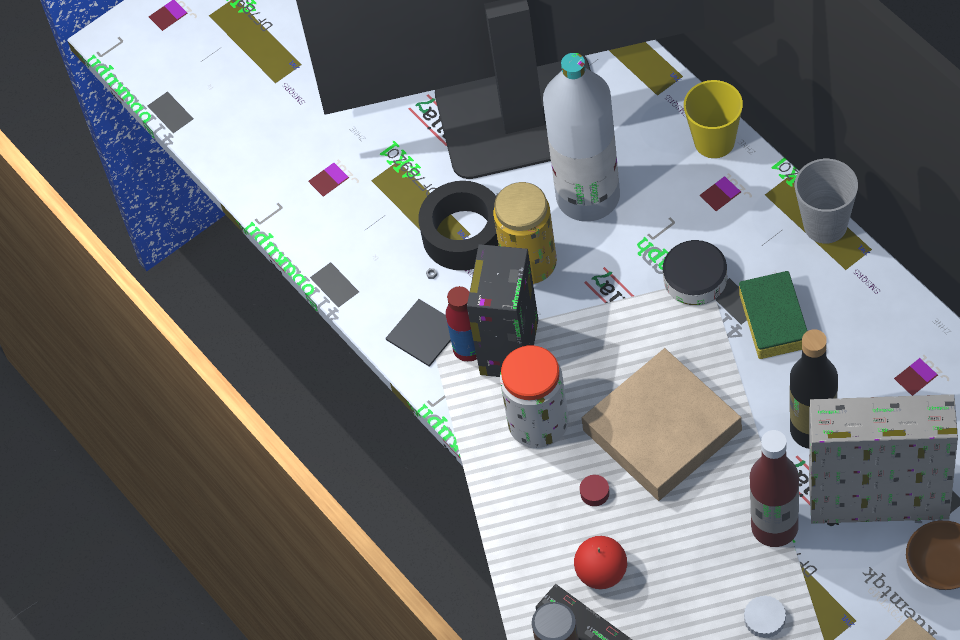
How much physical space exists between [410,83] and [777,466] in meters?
0.780

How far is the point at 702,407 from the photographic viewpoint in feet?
12.153

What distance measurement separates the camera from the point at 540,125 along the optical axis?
397.8cm

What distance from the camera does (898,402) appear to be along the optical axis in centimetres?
347.4

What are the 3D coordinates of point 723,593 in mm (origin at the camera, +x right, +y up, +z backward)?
(305, -343, -3612)

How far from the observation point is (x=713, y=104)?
3.929m

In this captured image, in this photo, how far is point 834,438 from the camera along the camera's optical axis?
3458mm

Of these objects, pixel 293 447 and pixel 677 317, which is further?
pixel 293 447

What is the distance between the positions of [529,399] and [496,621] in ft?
2.550

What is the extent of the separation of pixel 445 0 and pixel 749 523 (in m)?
0.780

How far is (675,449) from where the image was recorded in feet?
12.065

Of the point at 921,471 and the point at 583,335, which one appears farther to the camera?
the point at 583,335

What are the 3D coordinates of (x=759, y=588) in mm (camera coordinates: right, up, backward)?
(350, -336, -3611)

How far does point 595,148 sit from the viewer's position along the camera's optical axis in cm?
376.0

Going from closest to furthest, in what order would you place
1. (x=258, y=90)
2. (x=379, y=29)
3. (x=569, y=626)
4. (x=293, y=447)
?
(x=569, y=626), (x=379, y=29), (x=258, y=90), (x=293, y=447)

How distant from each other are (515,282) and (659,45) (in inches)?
21.75

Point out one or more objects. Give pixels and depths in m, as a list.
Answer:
- bottle (460, 324): 3.731 m
- monitor (474, 61): 3.865 m

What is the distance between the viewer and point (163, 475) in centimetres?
401.4
